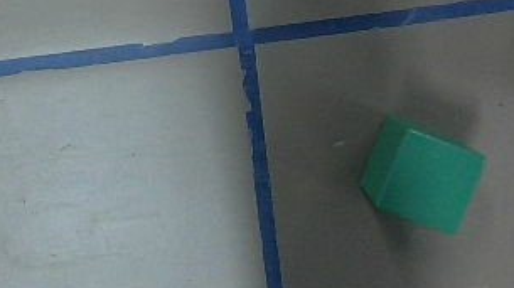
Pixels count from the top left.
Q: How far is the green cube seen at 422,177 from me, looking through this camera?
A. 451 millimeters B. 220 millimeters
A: A.
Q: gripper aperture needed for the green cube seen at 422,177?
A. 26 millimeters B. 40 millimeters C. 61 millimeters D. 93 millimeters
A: C.
